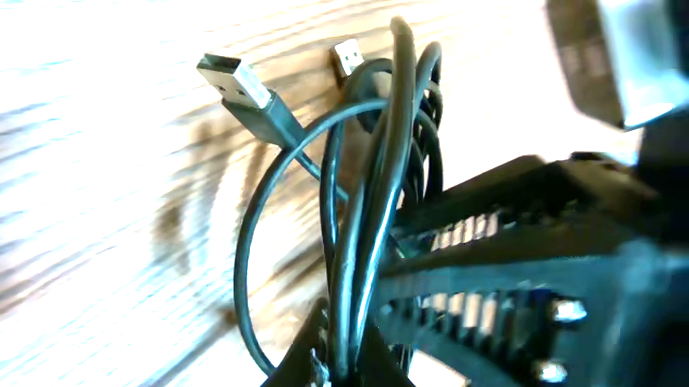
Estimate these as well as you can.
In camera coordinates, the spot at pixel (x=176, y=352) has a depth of 11 cm.
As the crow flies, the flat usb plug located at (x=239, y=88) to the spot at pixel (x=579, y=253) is 9 cm.
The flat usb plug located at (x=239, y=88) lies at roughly 9 cm from the camera.
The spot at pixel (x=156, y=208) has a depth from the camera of 10 cm.
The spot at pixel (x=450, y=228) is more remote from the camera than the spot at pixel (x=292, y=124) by 4 cm.
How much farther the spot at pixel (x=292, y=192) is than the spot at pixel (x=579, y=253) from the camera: 6 cm.
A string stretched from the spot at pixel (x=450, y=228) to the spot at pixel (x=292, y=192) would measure 7 cm.
